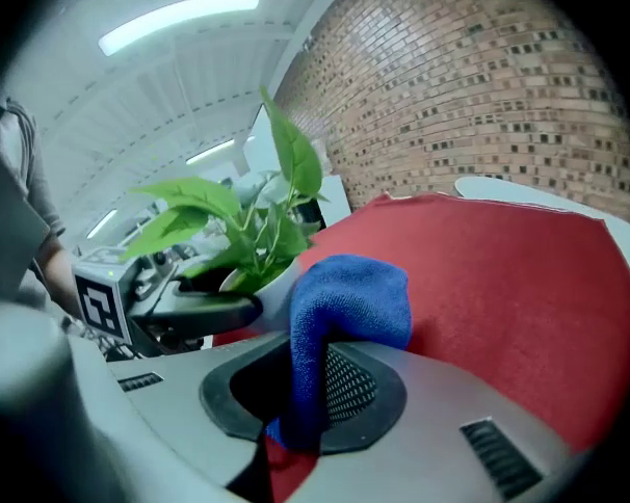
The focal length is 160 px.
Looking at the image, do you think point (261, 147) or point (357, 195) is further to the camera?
point (357, 195)

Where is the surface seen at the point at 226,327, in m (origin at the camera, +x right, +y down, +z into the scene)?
(-0.068, 0.059, 0.103)

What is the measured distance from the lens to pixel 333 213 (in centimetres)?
215.9

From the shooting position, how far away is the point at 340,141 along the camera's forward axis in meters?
1.770

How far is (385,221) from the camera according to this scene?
0.381m

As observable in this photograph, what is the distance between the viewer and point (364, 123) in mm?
1354

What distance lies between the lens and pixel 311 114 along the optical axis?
6.125 ft

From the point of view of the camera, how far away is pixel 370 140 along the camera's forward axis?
1.430m

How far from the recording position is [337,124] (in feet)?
5.363

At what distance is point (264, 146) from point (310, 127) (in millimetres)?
936

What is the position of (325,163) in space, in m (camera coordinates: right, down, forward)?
(0.159, -1.194, 1.973)

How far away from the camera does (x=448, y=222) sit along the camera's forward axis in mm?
266

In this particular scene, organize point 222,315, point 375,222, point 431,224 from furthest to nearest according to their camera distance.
point 375,222 > point 431,224 > point 222,315

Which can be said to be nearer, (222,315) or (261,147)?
(222,315)

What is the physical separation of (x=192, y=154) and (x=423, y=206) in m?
5.853

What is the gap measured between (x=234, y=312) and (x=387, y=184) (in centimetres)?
186.7

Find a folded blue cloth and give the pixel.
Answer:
(351,296)

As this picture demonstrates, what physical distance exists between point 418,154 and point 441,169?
23.9 cm
